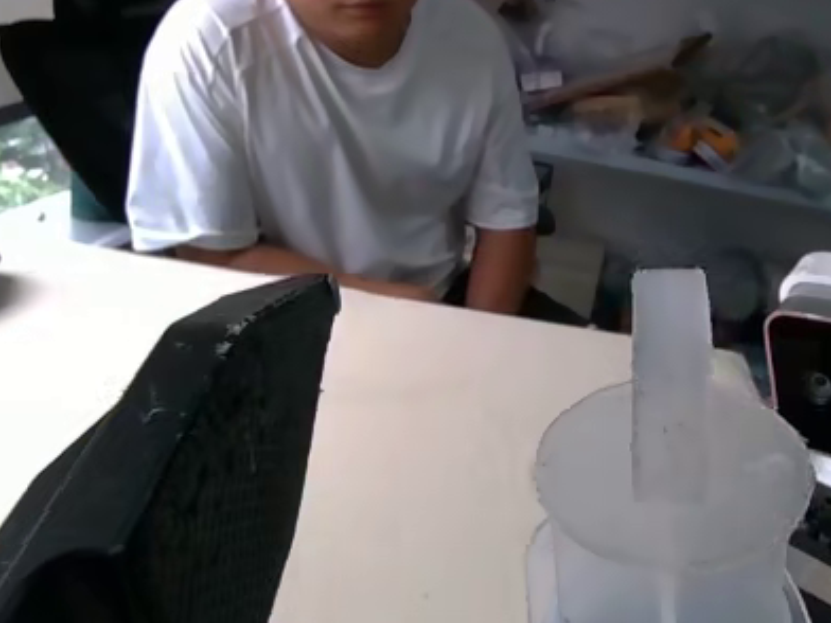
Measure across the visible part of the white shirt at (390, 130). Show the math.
Actual span ≈ 46.5 cm
Edge pixels: (138, 98), (527, 148)
Span in the image = √((527 − 138)² + (148 − 98)²) = 392 px
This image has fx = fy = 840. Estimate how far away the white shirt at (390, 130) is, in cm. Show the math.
Distance = focal length × actual span / span in the image = 840 × 46.5 / 392 = 99.6 cm
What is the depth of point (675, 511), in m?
0.099
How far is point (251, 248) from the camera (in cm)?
97.7
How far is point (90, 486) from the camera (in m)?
0.061
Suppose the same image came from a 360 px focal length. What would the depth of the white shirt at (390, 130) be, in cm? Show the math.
Distance = focal length × actual span / span in the image = 360 × 46.5 / 392 = 42.7 cm
